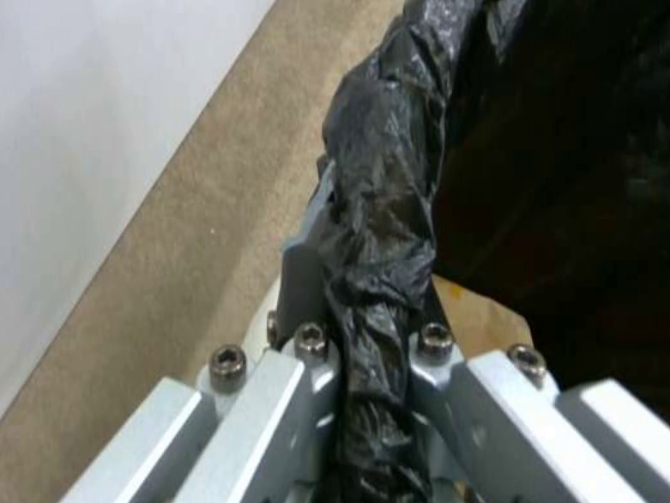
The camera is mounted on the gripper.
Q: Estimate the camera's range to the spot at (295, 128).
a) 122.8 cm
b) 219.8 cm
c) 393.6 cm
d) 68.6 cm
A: d
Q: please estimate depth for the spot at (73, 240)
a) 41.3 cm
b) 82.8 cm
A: a
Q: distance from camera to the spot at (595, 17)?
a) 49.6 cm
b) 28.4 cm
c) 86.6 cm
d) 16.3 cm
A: d
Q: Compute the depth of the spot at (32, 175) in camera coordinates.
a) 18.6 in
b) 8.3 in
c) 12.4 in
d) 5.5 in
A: c
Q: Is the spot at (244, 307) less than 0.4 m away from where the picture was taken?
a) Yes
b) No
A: b
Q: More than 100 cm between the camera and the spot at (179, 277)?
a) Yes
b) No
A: b
